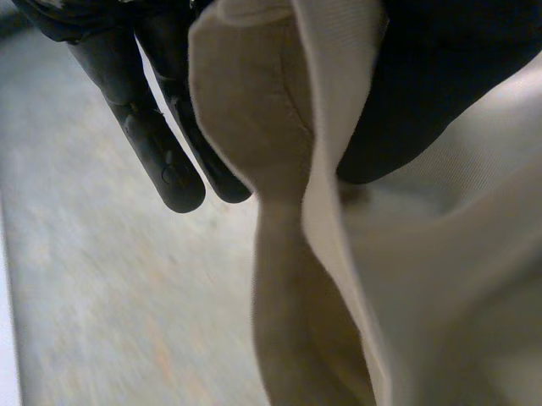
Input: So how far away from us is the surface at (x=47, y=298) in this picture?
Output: 0.613 m
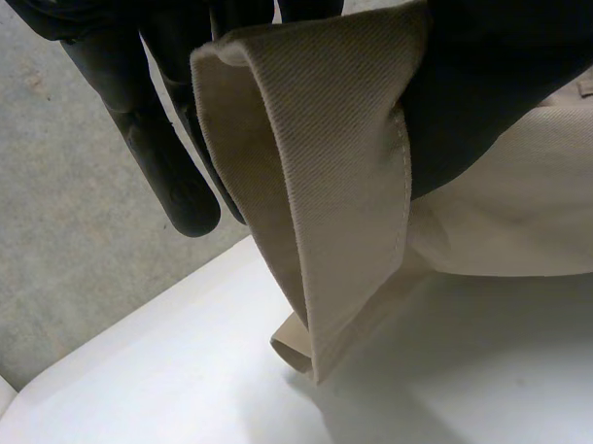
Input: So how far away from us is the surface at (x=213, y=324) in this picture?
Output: 0.465 m
